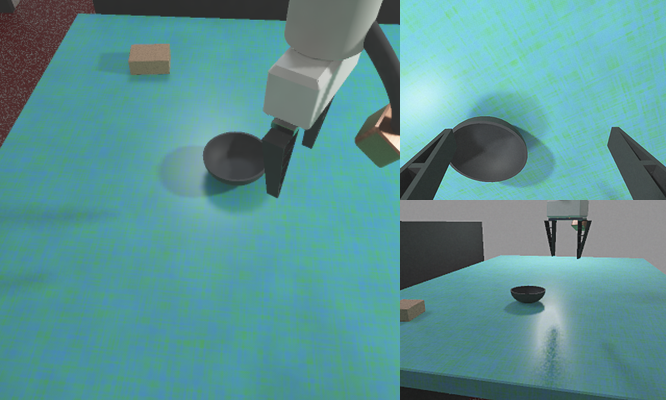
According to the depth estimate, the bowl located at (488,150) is 22 centimeters from the camera.
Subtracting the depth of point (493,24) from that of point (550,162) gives 8 centimeters.
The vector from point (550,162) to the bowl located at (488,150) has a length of 8 centimeters.
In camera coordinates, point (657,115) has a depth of 21 centimeters.
